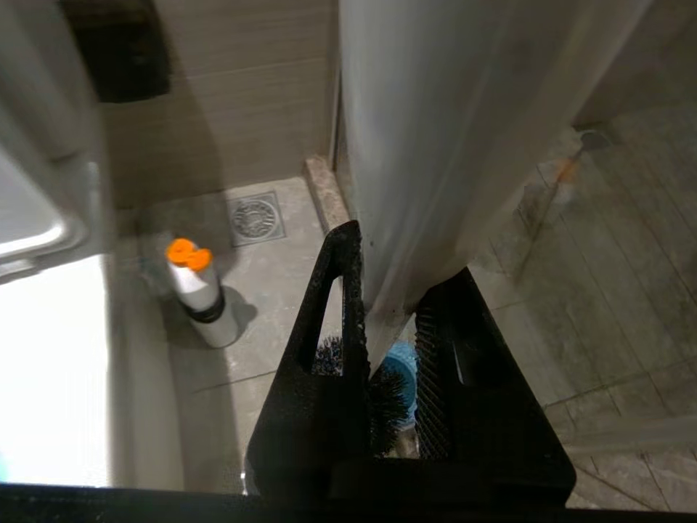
**Question:** will need to grip the floor drain located at (255,222), how wide is it
Round it.
**Answer:** 9 centimeters

